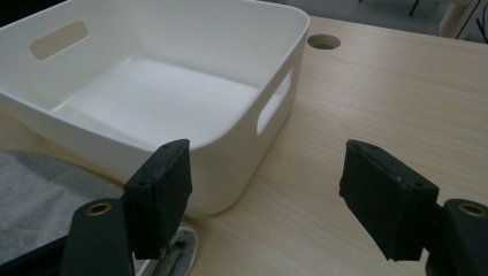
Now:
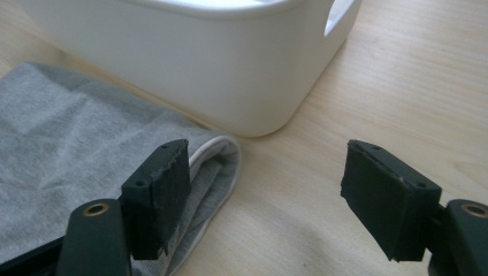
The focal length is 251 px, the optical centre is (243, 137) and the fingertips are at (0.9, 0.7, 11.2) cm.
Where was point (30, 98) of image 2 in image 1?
[10, 190]
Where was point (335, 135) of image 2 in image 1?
[279, 205]
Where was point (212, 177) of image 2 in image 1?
[172, 260]
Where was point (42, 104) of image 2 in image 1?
[21, 195]
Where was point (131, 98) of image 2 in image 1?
[104, 187]
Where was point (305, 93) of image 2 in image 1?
[254, 169]
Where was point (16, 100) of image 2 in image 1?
out of view
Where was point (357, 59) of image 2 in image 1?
[298, 131]
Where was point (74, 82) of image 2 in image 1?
[51, 171]
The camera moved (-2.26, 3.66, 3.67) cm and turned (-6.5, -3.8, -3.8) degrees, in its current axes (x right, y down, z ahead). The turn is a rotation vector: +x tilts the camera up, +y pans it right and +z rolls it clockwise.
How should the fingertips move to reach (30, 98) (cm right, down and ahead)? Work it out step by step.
Match in image 1: (10, 190)
Lens distortion: small
With the camera's turn undone = (10, 190) rotated by (6.5, 3.8, 3.8) degrees = (40, 145)
Disparity in y = 145 − 98 = 47 px
Pixels from centre = 145 − 137 = 8 px
Depth = (focal length × move down − pixels from centre × move ahead) ÷ disparity = (251 × 3.66 − 8 × 3.67) ÷ 47 = (918.66 − 29.36) ÷ 47 = 889.3 ÷ 47 = 18.9 cm
Right of the camera ≈ -16.2 cm
Down from the camera ≈ -3.0 cm
Offset = (right, down, depth) − fingertips = (-16.2, -3.0, 18.9) − (0.9, 0.7, 11.2) = (-17.1, -3.7, 7.7) cm
If I closed now, would that point be between the fingertips? no
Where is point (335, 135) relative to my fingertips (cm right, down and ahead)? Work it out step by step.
Match in image 1: (279, 205)
Lens distortion: small
With the camera's turn undone = (279, 205) rotated by (6.5, 3.8, 3.8) degrees = (291, 179)
Disparity in x = 291 − 335 = -44 px
Pixels from centre = 291 − 243 = 48 px
Depth = (focal length × move right − pixels from centre × move ahead) ÷ disparity = (251 × (-2.26) − 48 × 3.67) ÷ (-44) = (-567.26 − 176.16) ÷ (-44) = -743.42 ÷ (-44) = 16.9 cm
Right of the camera = (x − centre x) × depth ÷ focal length = (335 − 243) × 16.9 ÷ 251 = 6.2 cm
Down from the camera = (y − centre y) × depth ÷ focal length = (135 − 137) × 16.9 ÷ 251 = -0.1 cm
Offset = (right, down, depth) − fingertips = (6.2, -0.1, 16.9) − (0.9, 0.7, 11.2) = (5.3, -0.8, 5.7) cm
If I closed now, would that point be between the fingertips? no
